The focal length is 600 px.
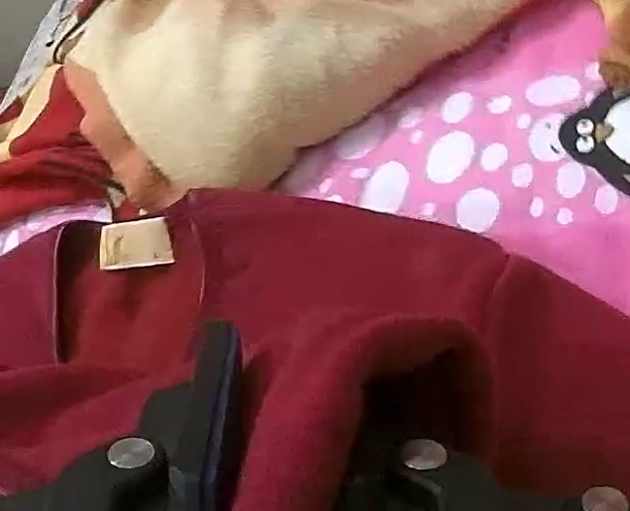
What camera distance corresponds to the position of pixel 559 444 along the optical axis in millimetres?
125

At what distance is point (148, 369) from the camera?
215 millimetres

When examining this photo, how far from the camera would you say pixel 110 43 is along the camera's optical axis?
257mm

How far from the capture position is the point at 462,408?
0.11 metres

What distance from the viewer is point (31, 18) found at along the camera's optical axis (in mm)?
1345

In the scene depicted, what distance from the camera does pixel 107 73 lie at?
0.24m

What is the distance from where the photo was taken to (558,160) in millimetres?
166

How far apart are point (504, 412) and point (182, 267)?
0.451 ft

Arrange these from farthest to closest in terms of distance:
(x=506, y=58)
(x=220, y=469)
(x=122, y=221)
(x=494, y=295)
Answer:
(x=122, y=221)
(x=506, y=58)
(x=494, y=295)
(x=220, y=469)

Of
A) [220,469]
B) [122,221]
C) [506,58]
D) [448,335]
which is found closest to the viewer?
[220,469]

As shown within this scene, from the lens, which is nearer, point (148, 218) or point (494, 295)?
point (494, 295)

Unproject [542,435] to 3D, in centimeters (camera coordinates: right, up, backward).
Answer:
(5.3, -4.3, -12.8)

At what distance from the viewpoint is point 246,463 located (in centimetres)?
8.5

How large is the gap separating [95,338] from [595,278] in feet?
0.64

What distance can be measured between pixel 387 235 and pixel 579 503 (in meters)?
0.10

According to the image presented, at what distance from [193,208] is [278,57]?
2.49 inches

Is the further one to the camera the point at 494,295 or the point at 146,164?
the point at 146,164

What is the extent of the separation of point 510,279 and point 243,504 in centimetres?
9.5

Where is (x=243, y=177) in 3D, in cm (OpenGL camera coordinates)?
(-2.6, 2.8, -21.7)

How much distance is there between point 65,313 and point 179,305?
3.02 inches

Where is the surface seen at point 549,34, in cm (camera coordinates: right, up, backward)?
(8.6, 7.8, -19.4)

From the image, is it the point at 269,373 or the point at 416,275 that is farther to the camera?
the point at 416,275

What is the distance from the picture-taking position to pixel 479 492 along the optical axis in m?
0.07
